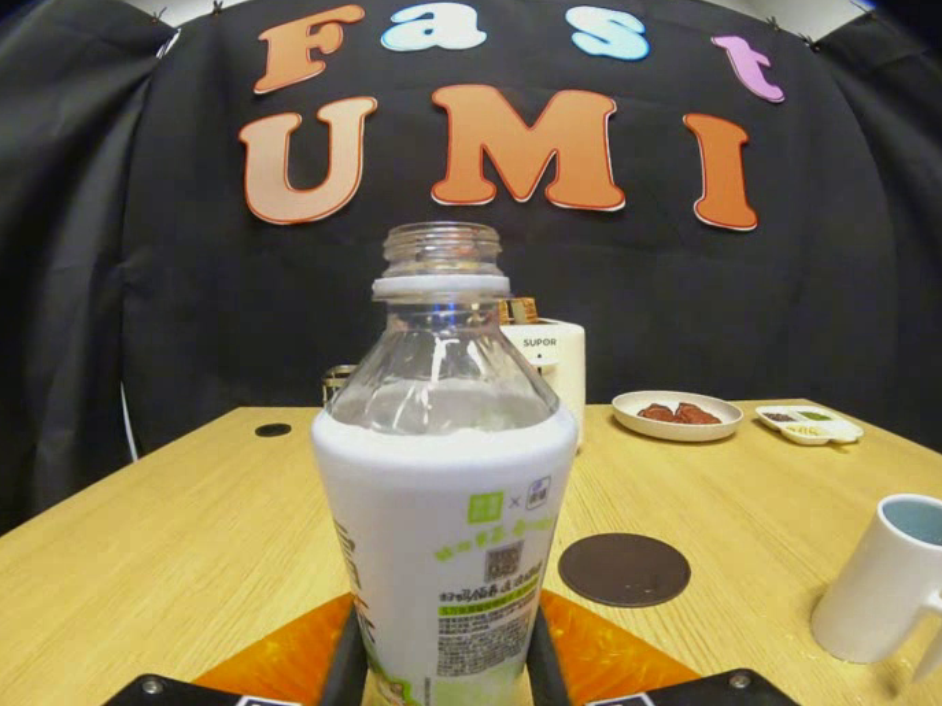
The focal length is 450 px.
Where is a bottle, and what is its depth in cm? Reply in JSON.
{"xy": [446, 427], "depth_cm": 8.1}
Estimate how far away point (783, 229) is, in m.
0.672
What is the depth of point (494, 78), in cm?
63.1
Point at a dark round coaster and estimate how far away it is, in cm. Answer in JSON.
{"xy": [630, 570], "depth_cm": 26.8}
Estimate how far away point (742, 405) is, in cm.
67.7
